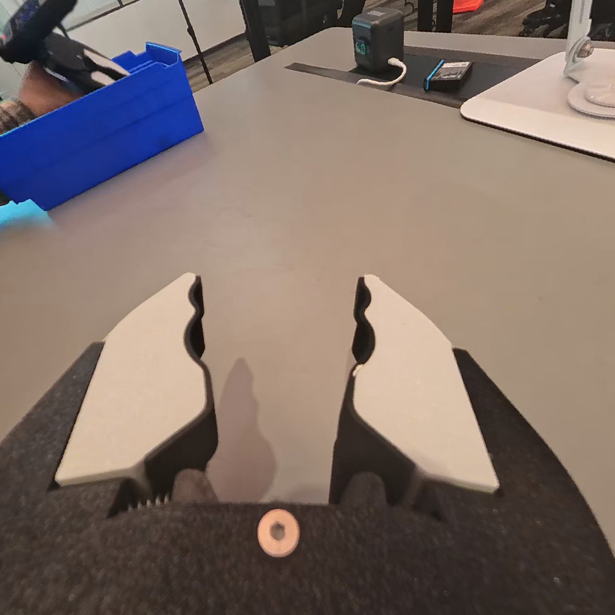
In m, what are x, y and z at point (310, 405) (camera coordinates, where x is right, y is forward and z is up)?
(0.000, 0.193, -0.056)

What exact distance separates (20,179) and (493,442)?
0.566 m

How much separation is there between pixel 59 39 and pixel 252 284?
494 millimetres

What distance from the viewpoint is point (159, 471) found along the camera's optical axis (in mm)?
62

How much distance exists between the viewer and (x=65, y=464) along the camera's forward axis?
5.8 cm

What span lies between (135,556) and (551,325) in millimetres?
218

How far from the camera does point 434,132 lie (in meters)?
0.348

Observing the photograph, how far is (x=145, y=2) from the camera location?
365.5 centimetres

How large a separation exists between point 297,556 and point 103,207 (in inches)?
19.20

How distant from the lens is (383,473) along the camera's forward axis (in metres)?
0.069

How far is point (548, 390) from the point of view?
6.88 inches

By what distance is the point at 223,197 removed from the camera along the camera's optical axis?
364 mm

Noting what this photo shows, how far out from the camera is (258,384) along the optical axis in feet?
0.682

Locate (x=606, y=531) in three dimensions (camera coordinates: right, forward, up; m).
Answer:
(0.112, 0.139, -0.085)

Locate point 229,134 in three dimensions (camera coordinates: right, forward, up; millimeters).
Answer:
(-117, 473, 252)

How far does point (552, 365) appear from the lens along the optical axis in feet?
0.598

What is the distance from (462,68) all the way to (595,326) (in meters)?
0.362

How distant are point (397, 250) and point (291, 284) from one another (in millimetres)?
83
